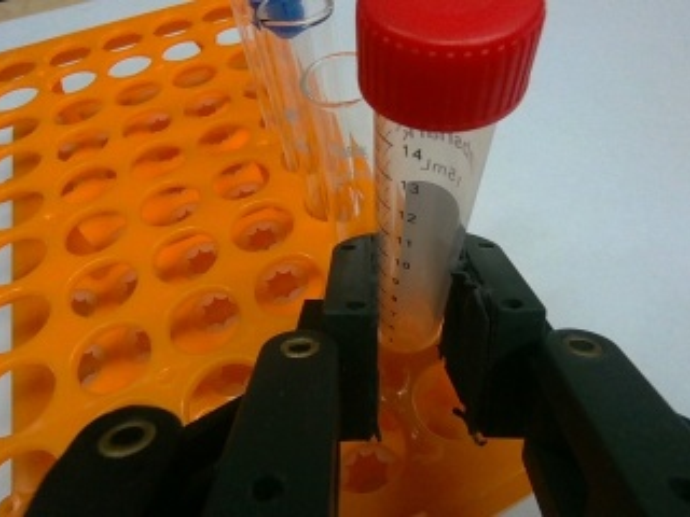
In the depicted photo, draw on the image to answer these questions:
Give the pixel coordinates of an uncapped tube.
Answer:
(333,130)

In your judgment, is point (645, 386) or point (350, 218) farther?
point (350, 218)

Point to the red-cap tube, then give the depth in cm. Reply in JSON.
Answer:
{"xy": [436, 184], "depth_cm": 6.6}

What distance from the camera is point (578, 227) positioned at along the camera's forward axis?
0.606ft

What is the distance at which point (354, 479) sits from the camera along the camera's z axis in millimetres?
90

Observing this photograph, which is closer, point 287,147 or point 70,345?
point 70,345

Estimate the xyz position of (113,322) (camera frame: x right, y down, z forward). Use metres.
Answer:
(-0.060, 0.016, 0.123)

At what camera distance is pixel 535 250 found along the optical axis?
18.0 centimetres

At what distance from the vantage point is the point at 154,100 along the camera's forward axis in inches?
7.19

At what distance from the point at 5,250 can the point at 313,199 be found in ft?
0.31

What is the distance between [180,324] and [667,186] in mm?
200

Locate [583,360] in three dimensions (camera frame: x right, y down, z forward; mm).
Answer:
(35, 15, 67)

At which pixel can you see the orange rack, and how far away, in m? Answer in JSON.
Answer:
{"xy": [115, 248], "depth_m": 0.138}

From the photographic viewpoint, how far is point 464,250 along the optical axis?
0.307 feet

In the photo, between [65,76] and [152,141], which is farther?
[65,76]

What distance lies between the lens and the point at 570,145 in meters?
0.21

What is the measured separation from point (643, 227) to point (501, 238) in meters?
0.06

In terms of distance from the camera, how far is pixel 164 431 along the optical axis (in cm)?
6.1

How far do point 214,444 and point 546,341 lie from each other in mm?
52

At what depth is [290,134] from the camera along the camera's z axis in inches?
5.37
